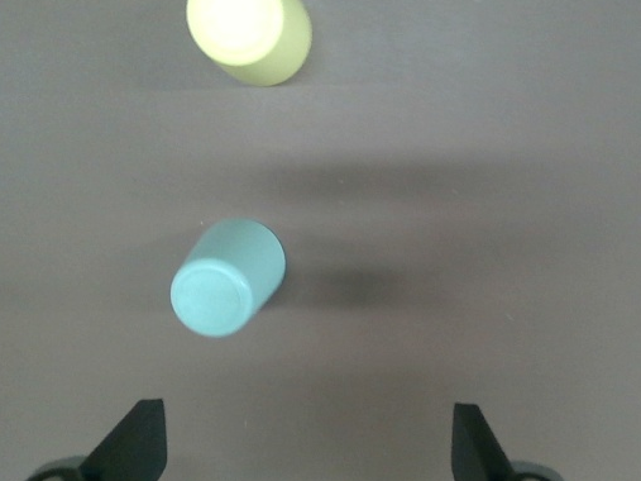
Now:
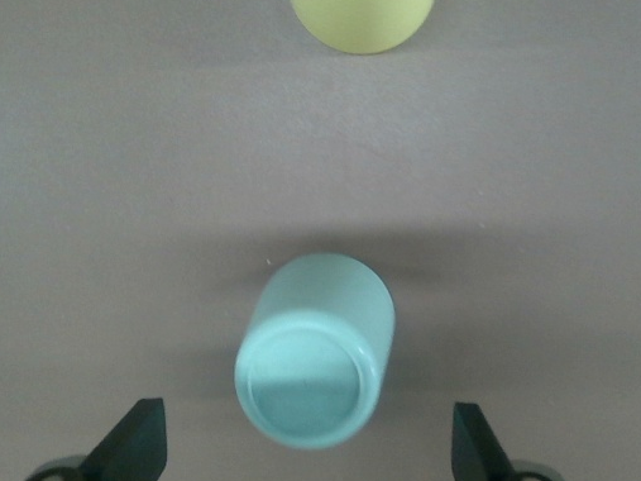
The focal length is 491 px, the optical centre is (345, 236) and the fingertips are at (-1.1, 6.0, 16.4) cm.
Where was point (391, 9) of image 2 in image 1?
[267, 71]
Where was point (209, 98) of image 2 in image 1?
[159, 112]
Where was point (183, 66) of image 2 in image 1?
[141, 90]
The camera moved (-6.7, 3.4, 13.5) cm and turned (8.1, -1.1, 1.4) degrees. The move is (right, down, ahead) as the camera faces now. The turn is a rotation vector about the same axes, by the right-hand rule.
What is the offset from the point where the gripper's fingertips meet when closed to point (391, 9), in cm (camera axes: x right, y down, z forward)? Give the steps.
Match in image 1: (267, 71)
Lens distortion: small
Without the rotation = (267, 71) rotated by (-8.1, 1.1, -1.4) degrees = (276, 147)
Disparity in y = 147 - 9 = 138 px
Pixels from centre = 147 - 236 = -89 px
Depth = (focal length · move down - pixels from centre · move ahead) / disparity = (491 · 3.4 - (-89) · 13.5) / 138 = (1669.4 - (-1201.5)) / 138 = 2870.9 / 138 = 20.8 cm
Right of the camera = (x - centre x) · depth / focal length = (391 - 345) · 20.8 / 491 = 1.9 cm
Down from the camera = (y - centre y) · depth / focal length = (9 - 236) · 20.8 / 491 = -9.6 cm
Offset = (right, down, depth) - fingertips = (1.9, -9.6, 20.8) - (-1.1, 6.0, 16.4) = (3.0, -15.6, 4.4) cm
Between the fingers? no
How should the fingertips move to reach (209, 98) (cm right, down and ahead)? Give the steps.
Match in image 1: (159, 112)
Lens distortion: small
Without the rotation = (159, 112) rotated by (-8.1, 1.1, -1.4) degrees = (172, 189)
Disparity in y = 189 - 98 = 91 px
Pixels from centre = 189 - 236 = -47 px
Depth = (focal length · move down - pixels from centre · move ahead) / disparity = (491 · 3.4 - (-47) · 13.5) / 91 = (1669.4 - (-634.5)) / 91 = 2303.9 / 91 = 25.3 cm
Right of the camera = (x - centre x) · depth / focal length = (209 - 345) · 25.3 / 491 = -7.0 cm
Down from the camera = (y - centre y) · depth / focal length = (98 - 236) · 25.3 / 491 = -7.1 cm
Offset = (right, down, depth) - fingertips = (-7.0, -7.1, 25.3) - (-1.1, 6.0, 16.4) = (-5.9, -13.1, 8.9) cm
Between the fingers? no
